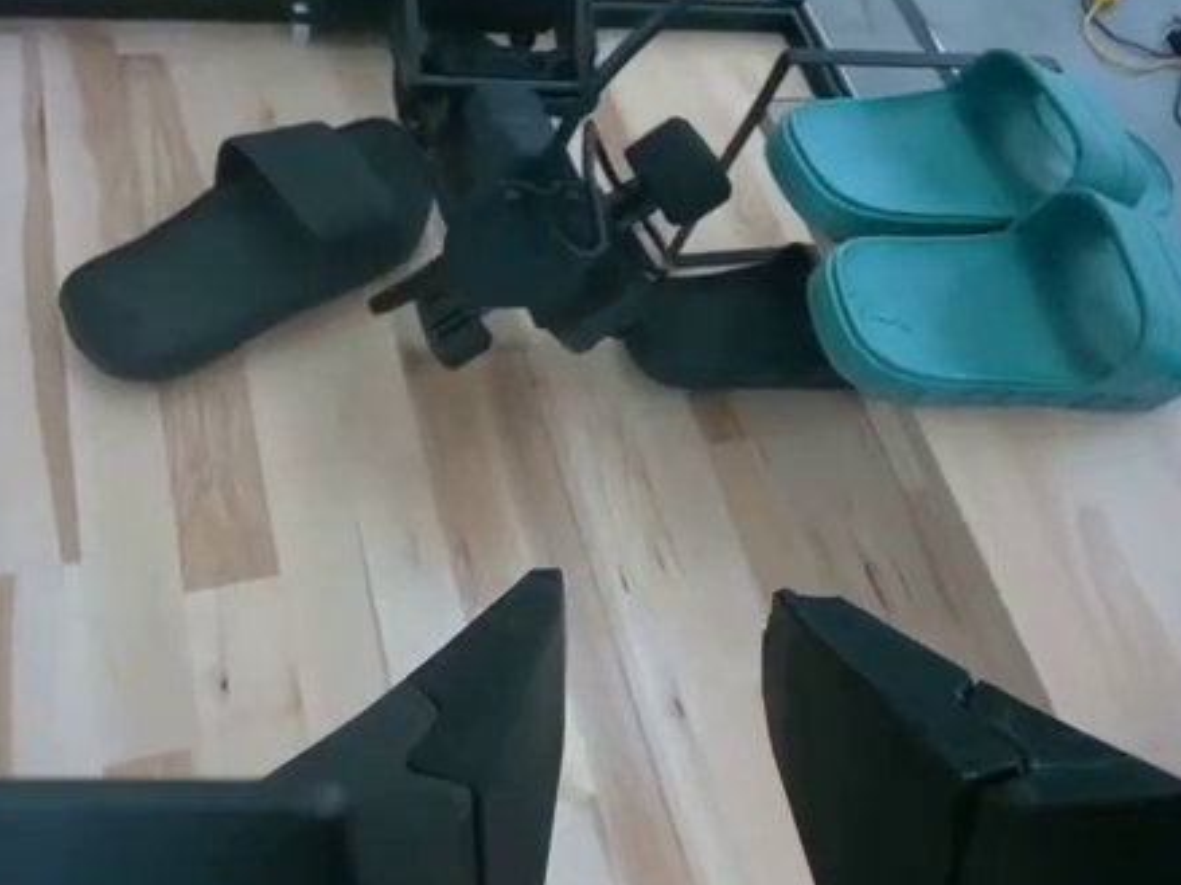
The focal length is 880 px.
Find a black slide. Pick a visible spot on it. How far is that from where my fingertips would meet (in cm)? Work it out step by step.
Where the fingertips would meet: at (667, 599), depth ≈ 10.9 cm
Black slide: at (305, 221), depth ≈ 47.8 cm
Ahead = object depth − fingertip depth = 47.8 − 10.9 = 36.9 cm
Right of the fingertips ≈ -16.2 cm
Down from the fingertips ≈ -14.4 cm
Total distance = √(ahead² + right² + down²) = √(36.9² + (-16.2)² + (-14.4)²) = 42.8 cm
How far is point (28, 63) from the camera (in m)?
0.549
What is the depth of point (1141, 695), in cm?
38.3
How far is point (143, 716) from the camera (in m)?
0.407
